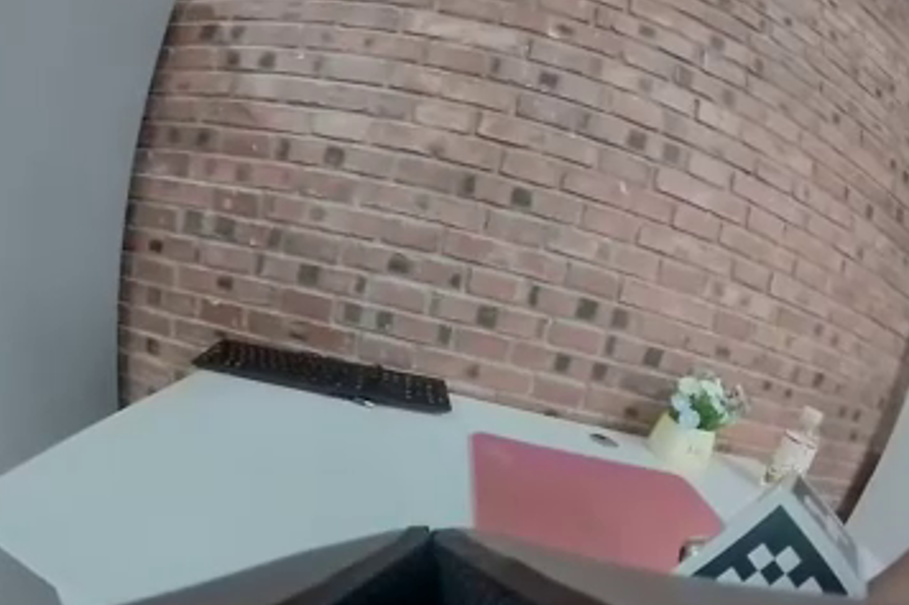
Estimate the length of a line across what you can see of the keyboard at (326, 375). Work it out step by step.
Real size ≈ 44.4 cm
Endpoints: (205, 349), (450, 402)
Apparent size = √((450 - 205)² + (402 - 349)²) = 251 px
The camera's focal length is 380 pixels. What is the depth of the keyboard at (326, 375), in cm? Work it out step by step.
Distance = focal length · real size / apparent size = 380 · 44.4 / 251 = 67.2 cm
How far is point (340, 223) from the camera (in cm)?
70.9
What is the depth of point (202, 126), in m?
0.664
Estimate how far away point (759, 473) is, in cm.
68.3
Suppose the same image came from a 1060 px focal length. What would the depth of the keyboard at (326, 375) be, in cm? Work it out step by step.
Distance = focal length · real size / apparent size = 1060 · 44.4 / 251 = 187.5 cm
